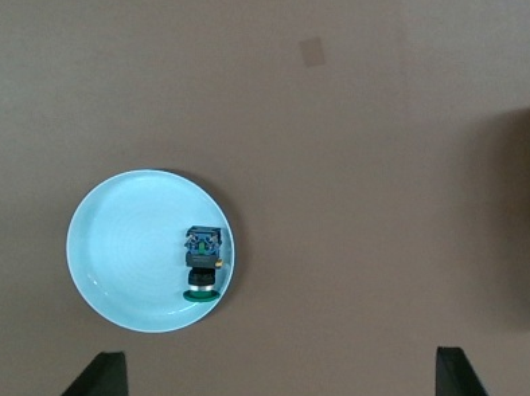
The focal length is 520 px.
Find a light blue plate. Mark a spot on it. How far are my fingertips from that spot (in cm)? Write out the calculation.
Where the fingertips would meet: at (285, 358), depth ≈ 16.4 cm
Light blue plate: at (129, 226), depth ≈ 58.2 cm
Forward = object depth - fingertip depth = 58.2 - 16.4 = 41.8 cm
Right of the fingertips ≈ -20.0 cm
Down from the fingertips ≈ 1.0 cm
Total distance = sqrt(forward^2 + right^2 + down^2) = sqrt(41.8^2 + (-20.0)^2 + 1.0^2) = 46.3 cm
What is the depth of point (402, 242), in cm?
58.5
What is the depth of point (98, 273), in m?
0.586
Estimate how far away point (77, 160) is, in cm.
57.5
